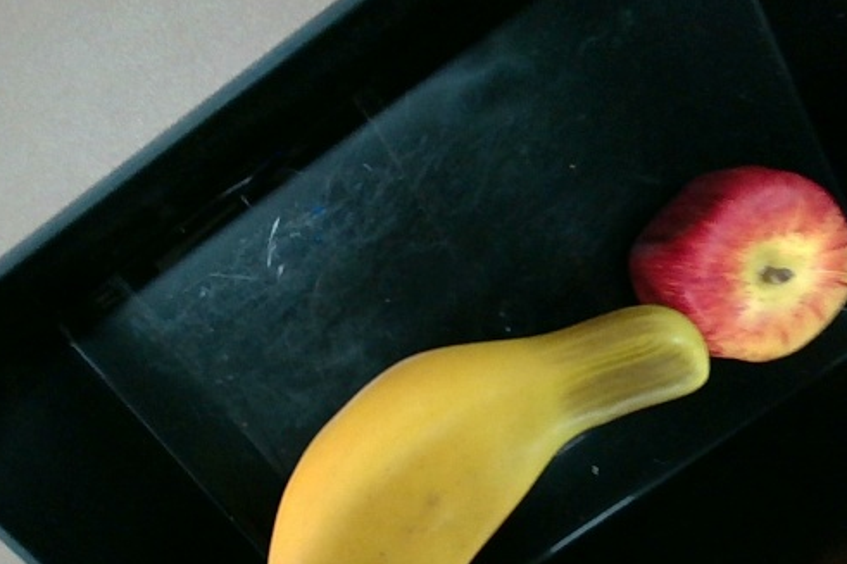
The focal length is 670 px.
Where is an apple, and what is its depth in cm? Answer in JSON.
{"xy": [749, 250], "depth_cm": 22.5}
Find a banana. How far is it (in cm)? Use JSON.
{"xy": [401, 488], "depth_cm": 12.6}
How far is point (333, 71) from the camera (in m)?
0.201
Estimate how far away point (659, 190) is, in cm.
27.8
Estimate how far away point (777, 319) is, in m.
0.228
